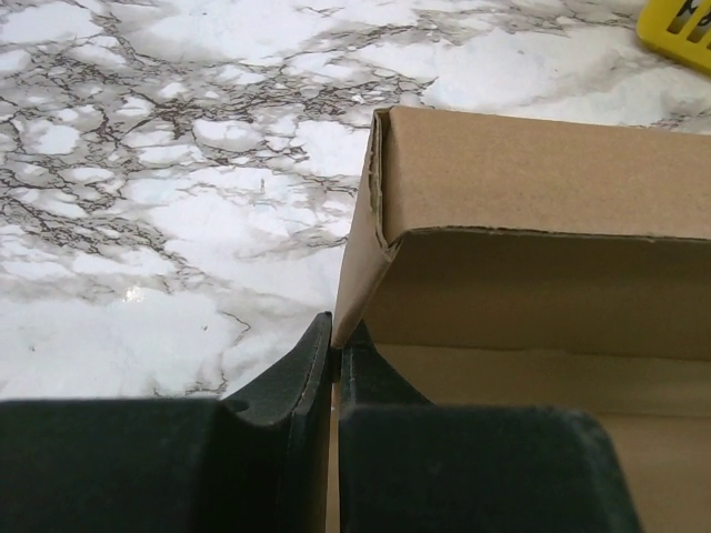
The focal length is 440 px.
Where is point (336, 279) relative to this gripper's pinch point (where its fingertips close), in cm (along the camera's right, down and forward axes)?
(-0.5, -1.5, 6.5)

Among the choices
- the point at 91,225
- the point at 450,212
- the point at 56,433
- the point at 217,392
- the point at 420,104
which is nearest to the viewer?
the point at 56,433

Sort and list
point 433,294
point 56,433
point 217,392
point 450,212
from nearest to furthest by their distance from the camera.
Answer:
point 56,433 < point 450,212 < point 433,294 < point 217,392

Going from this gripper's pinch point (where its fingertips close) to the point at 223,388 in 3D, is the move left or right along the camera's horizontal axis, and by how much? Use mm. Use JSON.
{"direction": "left", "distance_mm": 52}

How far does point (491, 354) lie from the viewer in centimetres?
20.0

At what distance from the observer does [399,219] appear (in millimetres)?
79

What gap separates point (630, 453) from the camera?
19.0 cm

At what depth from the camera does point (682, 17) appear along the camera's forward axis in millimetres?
290

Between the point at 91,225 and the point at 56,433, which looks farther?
the point at 91,225

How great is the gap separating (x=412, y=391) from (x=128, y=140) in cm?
22.9

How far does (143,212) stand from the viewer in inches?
8.71

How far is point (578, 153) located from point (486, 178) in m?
0.023

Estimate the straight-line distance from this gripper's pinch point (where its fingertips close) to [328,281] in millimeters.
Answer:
67

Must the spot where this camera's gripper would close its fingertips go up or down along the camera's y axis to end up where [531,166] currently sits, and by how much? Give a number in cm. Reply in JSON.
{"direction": "up", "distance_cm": 4.0}

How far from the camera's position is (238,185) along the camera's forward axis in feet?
0.766

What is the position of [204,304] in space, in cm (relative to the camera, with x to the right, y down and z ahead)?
(-7.2, 1.5, 20.3)

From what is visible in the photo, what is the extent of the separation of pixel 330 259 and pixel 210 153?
0.305ft

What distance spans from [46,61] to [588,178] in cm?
31.0

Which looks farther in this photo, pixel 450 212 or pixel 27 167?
pixel 27 167

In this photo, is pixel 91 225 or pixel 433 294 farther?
pixel 91 225

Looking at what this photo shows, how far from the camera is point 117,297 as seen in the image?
0.200m

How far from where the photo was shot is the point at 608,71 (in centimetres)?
30.6

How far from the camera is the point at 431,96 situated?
0.911 feet

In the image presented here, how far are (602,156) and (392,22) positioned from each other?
0.871 feet

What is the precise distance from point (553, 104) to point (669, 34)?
105 millimetres

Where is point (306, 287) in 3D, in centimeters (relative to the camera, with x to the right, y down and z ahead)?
(-2.5, 0.7, 21.2)

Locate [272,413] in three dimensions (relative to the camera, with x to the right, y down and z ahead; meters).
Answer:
(-0.014, 0.023, 0.070)
